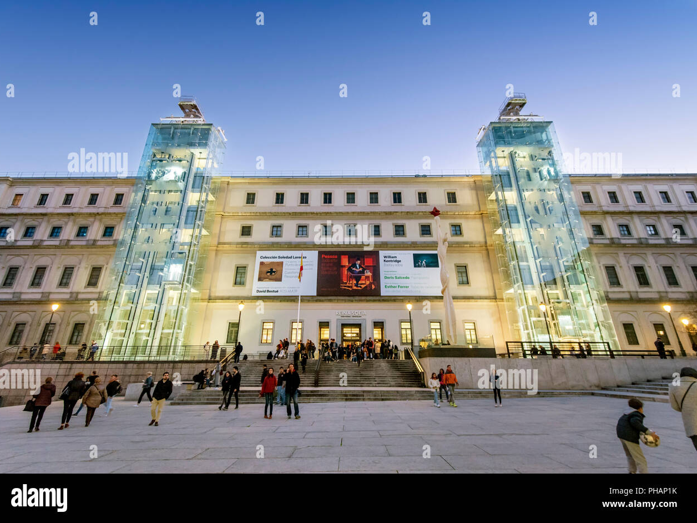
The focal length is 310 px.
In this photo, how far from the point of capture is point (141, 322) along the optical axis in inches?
995

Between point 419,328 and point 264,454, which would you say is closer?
point 264,454

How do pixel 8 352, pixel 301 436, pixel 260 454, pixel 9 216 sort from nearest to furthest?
pixel 260 454
pixel 301 436
pixel 8 352
pixel 9 216

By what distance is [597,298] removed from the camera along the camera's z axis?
1056 inches

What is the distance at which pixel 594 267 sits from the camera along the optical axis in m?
29.5

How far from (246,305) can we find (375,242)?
13.6m

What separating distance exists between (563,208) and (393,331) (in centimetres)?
1993

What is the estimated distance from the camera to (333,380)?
18.6m

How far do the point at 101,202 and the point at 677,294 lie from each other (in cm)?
5688

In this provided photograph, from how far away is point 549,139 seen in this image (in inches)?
1232

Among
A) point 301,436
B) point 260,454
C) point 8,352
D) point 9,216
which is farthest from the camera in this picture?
point 9,216

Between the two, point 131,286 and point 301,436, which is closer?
point 301,436

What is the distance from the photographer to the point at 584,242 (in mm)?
28732

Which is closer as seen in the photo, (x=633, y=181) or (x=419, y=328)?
(x=419, y=328)

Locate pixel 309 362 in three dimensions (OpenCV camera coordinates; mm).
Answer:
(-2801, 7302, 22037)

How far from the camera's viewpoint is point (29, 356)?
2234 cm

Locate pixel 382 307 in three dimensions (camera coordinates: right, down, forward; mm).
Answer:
(3028, 4169, 27925)

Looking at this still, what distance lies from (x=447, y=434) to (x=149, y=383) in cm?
1308

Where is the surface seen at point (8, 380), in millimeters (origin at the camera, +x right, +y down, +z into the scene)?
(-22607, 7913, 20012)

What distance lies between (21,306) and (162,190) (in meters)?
16.0

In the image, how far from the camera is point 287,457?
5289 mm

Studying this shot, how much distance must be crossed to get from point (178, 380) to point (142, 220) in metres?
17.2

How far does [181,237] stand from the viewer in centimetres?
2828
